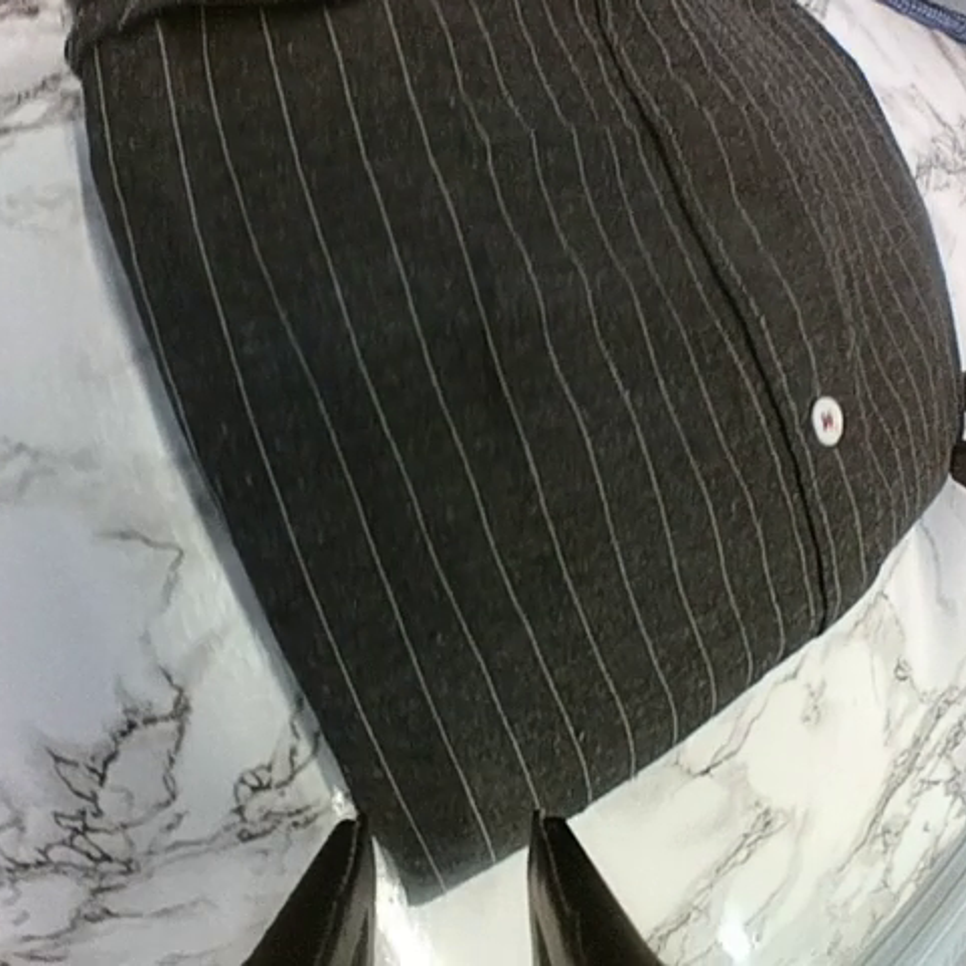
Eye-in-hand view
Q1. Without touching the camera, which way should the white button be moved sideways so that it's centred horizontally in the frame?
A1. left

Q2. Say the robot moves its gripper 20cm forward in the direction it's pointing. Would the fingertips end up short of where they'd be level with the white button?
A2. nope

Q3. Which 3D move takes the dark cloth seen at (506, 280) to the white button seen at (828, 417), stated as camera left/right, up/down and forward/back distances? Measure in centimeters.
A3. right 8cm / down 2cm / forward 2cm

